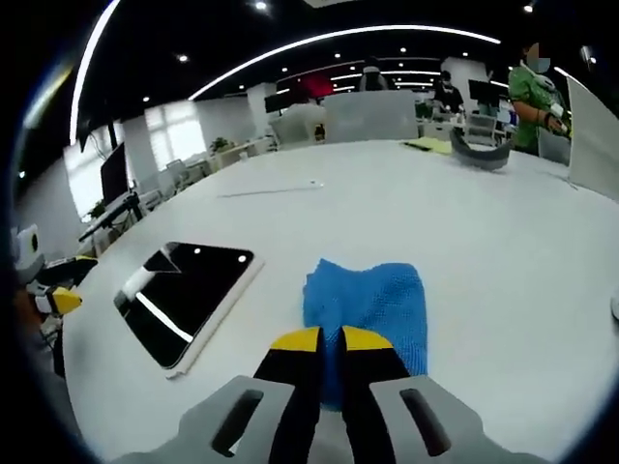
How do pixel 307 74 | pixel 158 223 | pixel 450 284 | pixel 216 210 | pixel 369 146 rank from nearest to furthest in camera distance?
pixel 450 284, pixel 216 210, pixel 158 223, pixel 369 146, pixel 307 74

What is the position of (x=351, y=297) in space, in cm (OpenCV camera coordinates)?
(2.0, 4.0, 13.1)

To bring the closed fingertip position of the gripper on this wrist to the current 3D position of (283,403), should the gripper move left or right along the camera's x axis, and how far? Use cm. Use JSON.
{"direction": "left", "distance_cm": 2.3}

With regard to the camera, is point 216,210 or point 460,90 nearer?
point 216,210

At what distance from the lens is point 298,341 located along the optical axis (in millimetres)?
89

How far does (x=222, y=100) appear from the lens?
417.7 cm

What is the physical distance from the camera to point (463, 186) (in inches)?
14.57

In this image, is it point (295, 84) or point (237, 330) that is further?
point (295, 84)

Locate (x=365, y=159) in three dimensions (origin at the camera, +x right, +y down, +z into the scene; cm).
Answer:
(14.2, -25.6, 62.7)

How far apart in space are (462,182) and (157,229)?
2.926 ft

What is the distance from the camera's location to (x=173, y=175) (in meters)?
3.025

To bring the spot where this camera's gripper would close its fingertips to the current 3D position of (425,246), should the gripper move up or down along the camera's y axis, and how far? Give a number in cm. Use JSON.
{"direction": "up", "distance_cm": 4.3}

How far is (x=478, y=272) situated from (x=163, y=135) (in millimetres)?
5291

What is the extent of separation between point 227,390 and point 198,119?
224.70 inches

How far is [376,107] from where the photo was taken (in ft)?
2.851

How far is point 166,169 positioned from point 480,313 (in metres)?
5.040

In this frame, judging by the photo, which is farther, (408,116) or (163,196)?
(163,196)

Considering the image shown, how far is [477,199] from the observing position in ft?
1.026

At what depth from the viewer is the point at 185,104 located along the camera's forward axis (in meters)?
3.340

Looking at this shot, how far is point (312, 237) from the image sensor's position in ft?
0.994

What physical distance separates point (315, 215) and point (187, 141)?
511.7cm

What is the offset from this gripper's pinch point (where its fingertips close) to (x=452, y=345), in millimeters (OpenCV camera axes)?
(99, 36, 1)

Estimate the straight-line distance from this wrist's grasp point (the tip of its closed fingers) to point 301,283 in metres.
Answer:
0.105

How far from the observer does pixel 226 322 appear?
0.627ft

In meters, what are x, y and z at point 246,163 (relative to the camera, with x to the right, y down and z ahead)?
(-0.439, -0.426, 1.062)

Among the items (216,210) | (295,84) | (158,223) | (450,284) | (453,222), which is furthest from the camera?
(295,84)

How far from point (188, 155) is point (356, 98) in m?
4.576
